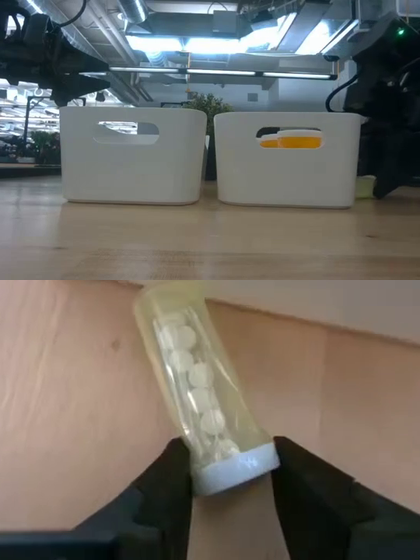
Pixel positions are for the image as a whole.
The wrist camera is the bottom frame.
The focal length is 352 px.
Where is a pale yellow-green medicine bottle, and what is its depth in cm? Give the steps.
Pixel: (195, 387)
Edges: (169, 280), (240, 484)
Span in the image = sqrt((240 - 169)**2 + (484 - 280)**2) = 216 px
True span ~ 6.3 cm
Depth = focal length * true span / span in the image = 352 * 6.3 / 216 = 10.3 cm
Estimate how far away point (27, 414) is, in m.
0.117
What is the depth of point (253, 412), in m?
0.115
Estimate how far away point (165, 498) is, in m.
0.069
